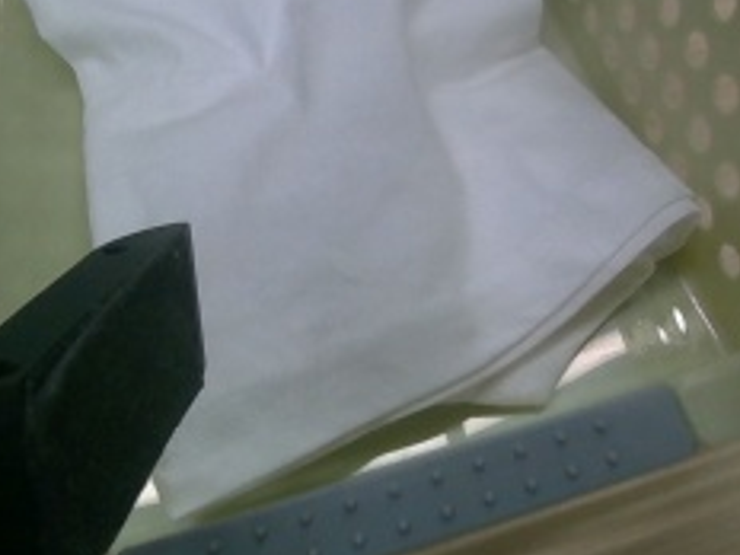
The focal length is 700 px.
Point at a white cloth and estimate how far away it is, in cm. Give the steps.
Position in the image: (288, 1)
Edge pixels: (91, 206), (568, 74)
Span in the image = sqrt((568 - 91)^2 + (206 - 74)^2) = 495 px
Physical span: about 14.8 cm
Depth = focal length * physical span / span in the image = 700 * 14.8 / 495 = 20.9 cm
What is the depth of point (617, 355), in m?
0.18
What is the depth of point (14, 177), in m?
0.21
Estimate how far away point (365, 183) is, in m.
0.18
